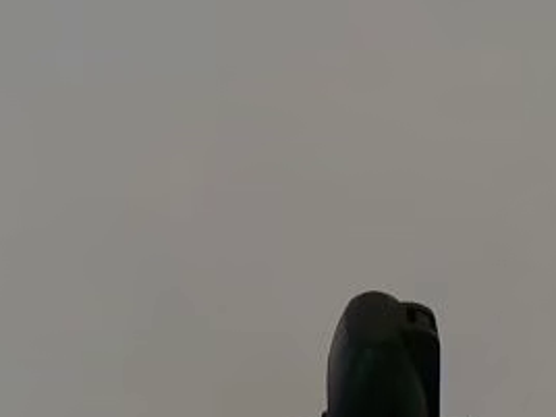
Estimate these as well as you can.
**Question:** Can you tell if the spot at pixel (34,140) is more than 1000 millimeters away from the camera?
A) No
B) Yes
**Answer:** A

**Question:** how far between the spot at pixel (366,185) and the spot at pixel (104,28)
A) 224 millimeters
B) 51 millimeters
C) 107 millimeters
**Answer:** A

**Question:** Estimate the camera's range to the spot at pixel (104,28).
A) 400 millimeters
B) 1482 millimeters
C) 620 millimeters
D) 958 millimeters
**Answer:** C

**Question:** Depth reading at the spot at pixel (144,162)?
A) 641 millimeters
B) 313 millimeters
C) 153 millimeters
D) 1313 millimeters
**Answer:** A

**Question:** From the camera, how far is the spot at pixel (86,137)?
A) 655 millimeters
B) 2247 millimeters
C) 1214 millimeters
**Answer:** A

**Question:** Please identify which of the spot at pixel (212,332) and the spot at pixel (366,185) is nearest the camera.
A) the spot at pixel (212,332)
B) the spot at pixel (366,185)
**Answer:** B

